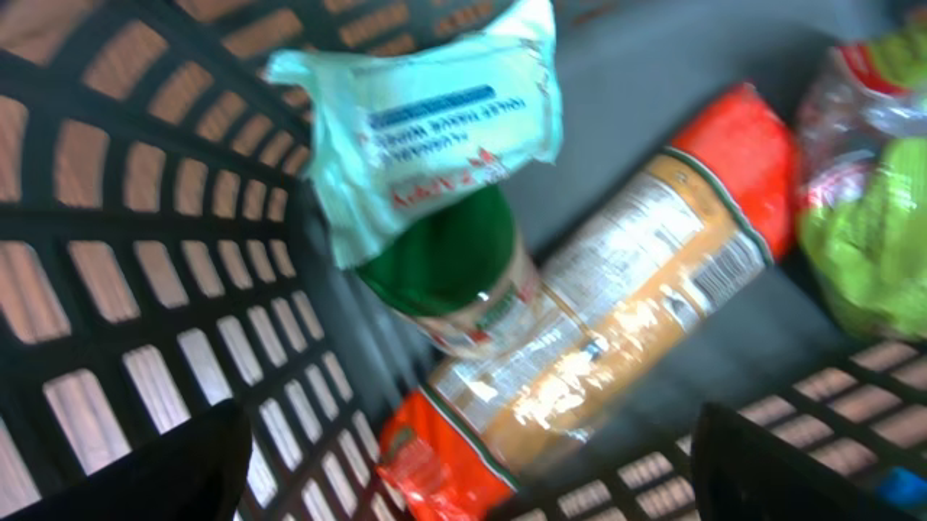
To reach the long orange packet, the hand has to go right.
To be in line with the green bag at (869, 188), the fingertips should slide 18.8 centimetres right.
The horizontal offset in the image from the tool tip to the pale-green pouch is 1.1 centimetres left.
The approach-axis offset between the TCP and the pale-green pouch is 10.2 centimetres.
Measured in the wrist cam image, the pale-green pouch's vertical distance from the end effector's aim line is 4.0 centimetres up.
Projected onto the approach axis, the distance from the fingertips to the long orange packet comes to 12.9 centimetres.
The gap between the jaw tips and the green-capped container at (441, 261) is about 8.7 centimetres.
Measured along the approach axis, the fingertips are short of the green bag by 13.9 centimetres.
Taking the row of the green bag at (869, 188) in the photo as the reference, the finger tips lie below it.
